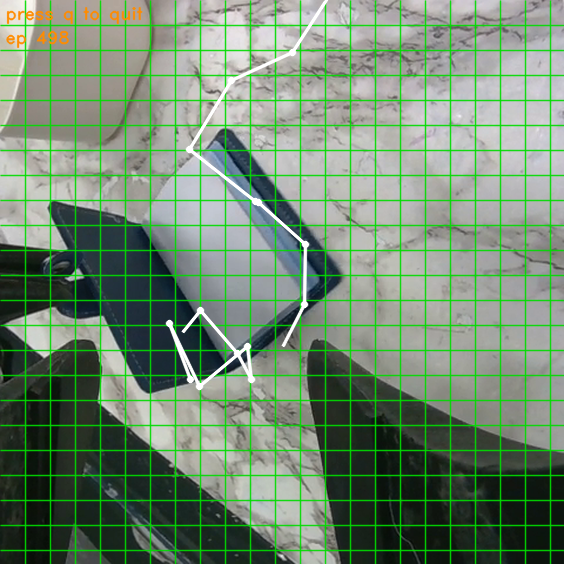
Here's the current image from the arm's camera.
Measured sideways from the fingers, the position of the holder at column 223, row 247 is 8 mm right.
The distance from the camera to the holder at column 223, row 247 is 273 mm.
